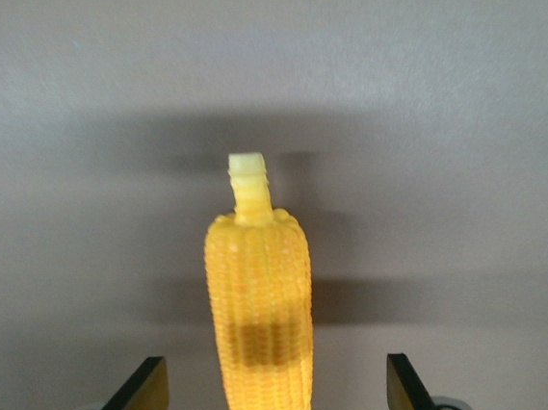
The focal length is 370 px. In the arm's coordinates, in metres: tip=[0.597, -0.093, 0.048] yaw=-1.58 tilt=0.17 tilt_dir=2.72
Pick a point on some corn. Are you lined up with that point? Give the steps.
Corn: pixel (256, 251)
Where the gripper would land: (281, 341)
Gap right in the picture ≈ -0.011 m
Gap up in the picture ≈ 0.044 m
Picture right, in the arm's axes = (cos(yaw), sin(yaw)) = (cos(-1.58), sin(-1.58)) = (-0.009, -1.000)
Picture up, in the arm's axes = (-sin(yaw), cos(yaw)) = (1.000, -0.009)
Move = gap right × picture right + gap up × picture up = -0.011 × (-0.009, -1.000) + 0.044 × (1.000, -0.009) = (0.044, 0.011) m
Target = tip + move = (0.597, -0.093) + (0.044, 0.011) = (0.641, -0.082) m
Distance to move = √(0.044² + 0.011²) = 0.045 m
Lined up (within 0.02 m)? 0.045 ≥ 0.02, so no
